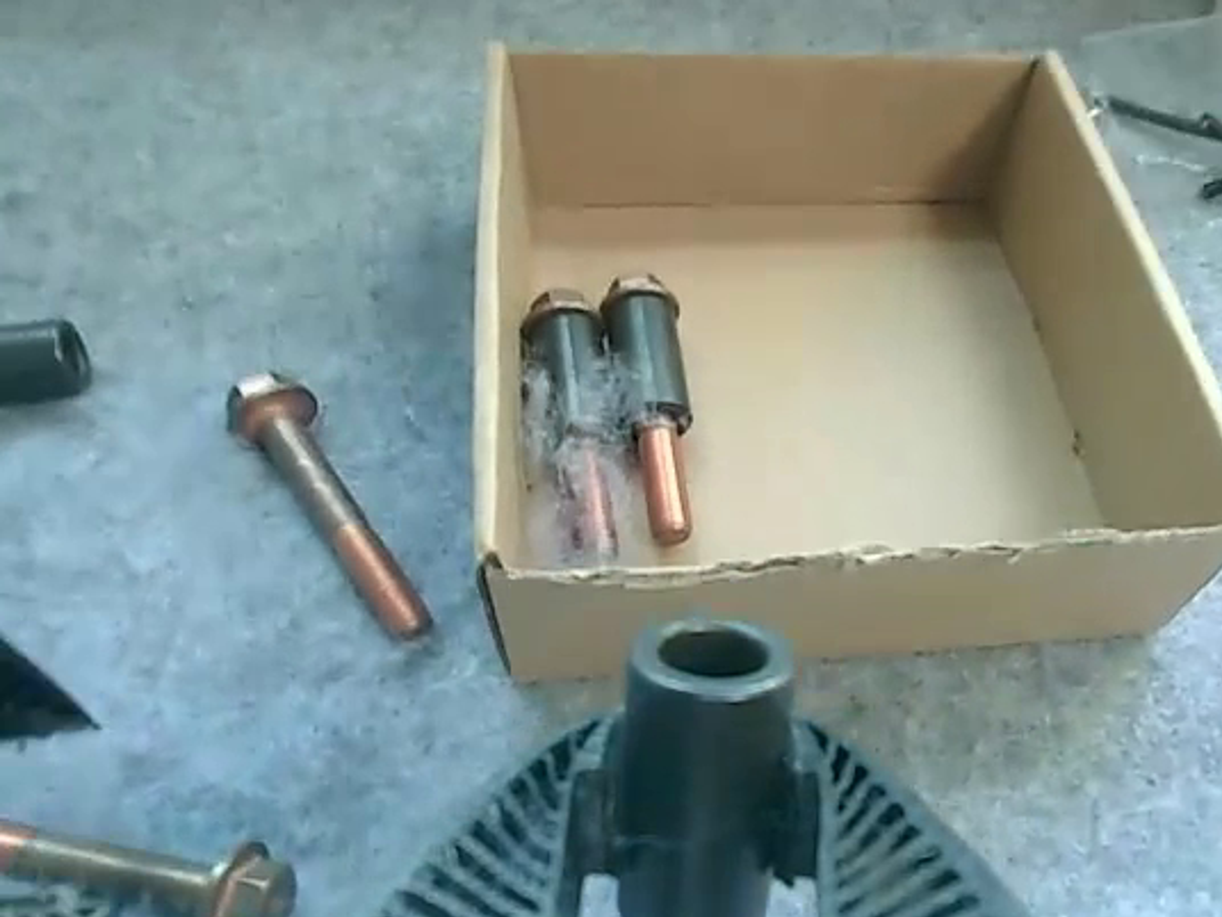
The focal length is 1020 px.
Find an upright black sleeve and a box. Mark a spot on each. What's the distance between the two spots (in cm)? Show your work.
Upright black sleeve: at (710, 685), depth ≈ 10.9 cm
Box: at (867, 580), depth ≈ 19.8 cm
Offset in the image plane ≈ 2.8 cm
Depth offset = 19.8 - 10.9 = 8.9 cm
Straight-line distance = √(offset in the image plane² + depth offset²) = √(2.8² + 8.9²) = 9.3 cm
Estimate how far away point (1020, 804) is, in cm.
21.9
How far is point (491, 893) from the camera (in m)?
0.094
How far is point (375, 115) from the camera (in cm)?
31.6
